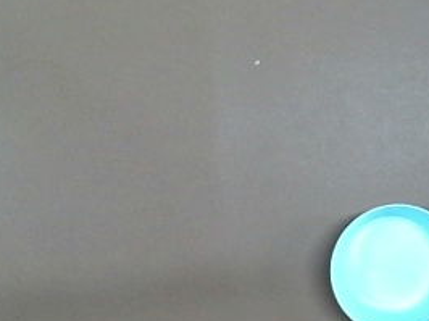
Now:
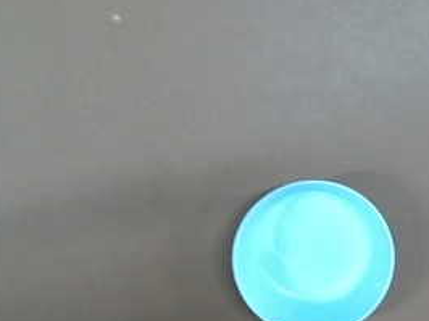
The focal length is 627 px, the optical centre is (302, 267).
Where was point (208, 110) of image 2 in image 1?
[321, 143]
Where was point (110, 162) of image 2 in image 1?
[235, 176]
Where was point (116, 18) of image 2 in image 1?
[257, 63]
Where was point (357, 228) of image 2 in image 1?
out of view
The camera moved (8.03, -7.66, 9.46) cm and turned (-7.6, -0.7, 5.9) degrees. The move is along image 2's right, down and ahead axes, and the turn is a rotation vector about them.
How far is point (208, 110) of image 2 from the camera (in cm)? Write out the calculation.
In image 1: (321, 143)
Lens distortion: small
Corrected for the turn = (321, 143) rotated by (7.6, 0.7, -5.9) degrees = (312, 52)
Disparity in x = 312 - 208 = 104 px
Pixels from centre = 312 - 302 = 10 px
Depth = (focal length * move right - pixels from centre * move ahead) / disparity = (627 * 8.03 - 10 * 9.46) / 104 = (5034.81 - 94.6) / 104 = 4940.21 / 104 = 47.5 cm
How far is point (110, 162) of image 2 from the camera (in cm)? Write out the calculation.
In image 1: (235, 176)
Lens distortion: small
Corrected for the turn = (235, 176) rotated by (7.6, 0.7, -5.9) degrees = (227, 97)
Disparity in x = 227 - 110 = 117 px
Pixels from centre = 227 - 302 = -75 px
Depth = (focal length * move right - pixels from centre * move ahead) / disparity = (627 * 8.03 - (-75) * 9.46) / 117 = (5034.81 - (-709.5)) / 117 = 5744.31 / 117 = 49.1 cm
